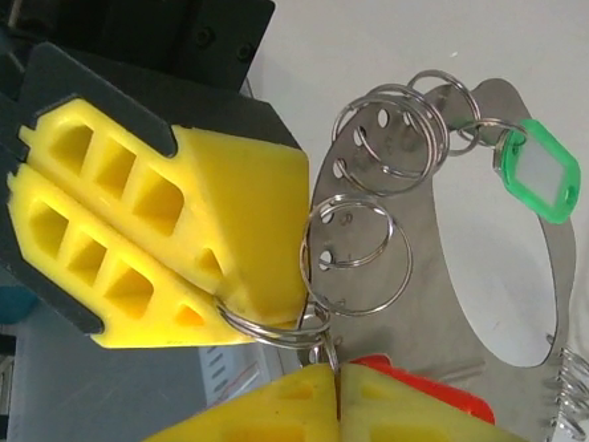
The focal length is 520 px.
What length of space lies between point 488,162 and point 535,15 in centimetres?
9.3

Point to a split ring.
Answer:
(265, 320)

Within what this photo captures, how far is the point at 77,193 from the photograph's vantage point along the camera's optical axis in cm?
10.8

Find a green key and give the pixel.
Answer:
(540, 171)

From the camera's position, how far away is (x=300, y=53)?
461 mm

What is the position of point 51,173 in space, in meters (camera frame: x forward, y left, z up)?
(0.110, 0.050, 0.010)

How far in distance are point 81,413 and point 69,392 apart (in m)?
0.045

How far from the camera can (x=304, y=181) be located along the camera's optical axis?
0.111 m

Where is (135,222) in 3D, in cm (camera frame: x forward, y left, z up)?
(10.2, 3.0, 0.0)

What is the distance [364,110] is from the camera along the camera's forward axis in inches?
4.53

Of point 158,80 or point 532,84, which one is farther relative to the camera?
point 532,84

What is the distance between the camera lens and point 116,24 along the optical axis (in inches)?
5.14

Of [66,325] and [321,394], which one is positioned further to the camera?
[66,325]

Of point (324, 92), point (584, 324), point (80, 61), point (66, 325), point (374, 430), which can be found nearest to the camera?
point (374, 430)

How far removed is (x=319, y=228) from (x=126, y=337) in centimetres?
4.5

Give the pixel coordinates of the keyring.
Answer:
(407, 267)

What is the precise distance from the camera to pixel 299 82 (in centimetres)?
44.9

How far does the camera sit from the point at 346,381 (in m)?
0.083

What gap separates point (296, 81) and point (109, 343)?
1.222 feet

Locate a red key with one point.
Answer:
[441, 392]

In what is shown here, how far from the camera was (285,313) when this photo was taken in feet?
0.330
